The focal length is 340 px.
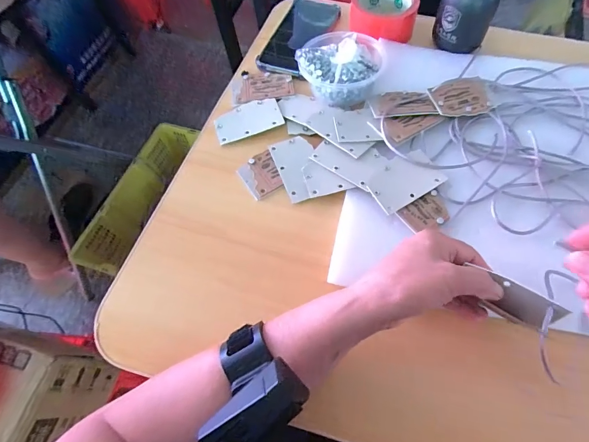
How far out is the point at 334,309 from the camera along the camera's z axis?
0.252m

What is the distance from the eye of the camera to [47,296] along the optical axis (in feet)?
3.759

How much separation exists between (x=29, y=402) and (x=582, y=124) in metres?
0.866

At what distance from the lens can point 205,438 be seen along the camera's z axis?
8.71 inches

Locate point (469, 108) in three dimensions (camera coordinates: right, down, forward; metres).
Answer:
(0.214, -0.137, 0.397)

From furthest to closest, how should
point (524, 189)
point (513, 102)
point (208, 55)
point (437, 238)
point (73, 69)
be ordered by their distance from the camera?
point (208, 55) → point (73, 69) → point (513, 102) → point (524, 189) → point (437, 238)

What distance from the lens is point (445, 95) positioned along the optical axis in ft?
1.341

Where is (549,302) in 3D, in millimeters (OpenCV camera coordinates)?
(201, 64, 251)

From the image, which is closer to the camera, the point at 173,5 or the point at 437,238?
the point at 437,238

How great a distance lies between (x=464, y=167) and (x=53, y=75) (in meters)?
1.512

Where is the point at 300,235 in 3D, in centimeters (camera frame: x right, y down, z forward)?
(0.8, 1.6, 36.8)

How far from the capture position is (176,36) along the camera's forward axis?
1650 millimetres

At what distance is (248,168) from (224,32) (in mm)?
669

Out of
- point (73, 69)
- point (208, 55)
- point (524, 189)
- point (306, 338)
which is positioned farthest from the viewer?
point (208, 55)

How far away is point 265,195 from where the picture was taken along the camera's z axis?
0.398 m

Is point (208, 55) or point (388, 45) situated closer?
point (388, 45)

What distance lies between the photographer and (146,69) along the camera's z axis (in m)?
1.627

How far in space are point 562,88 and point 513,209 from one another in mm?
204

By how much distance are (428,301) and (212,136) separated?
0.326 m

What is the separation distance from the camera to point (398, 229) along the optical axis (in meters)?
0.350

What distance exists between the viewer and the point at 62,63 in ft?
4.447

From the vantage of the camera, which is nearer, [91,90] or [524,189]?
[524,189]

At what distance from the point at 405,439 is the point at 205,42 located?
187.1 centimetres
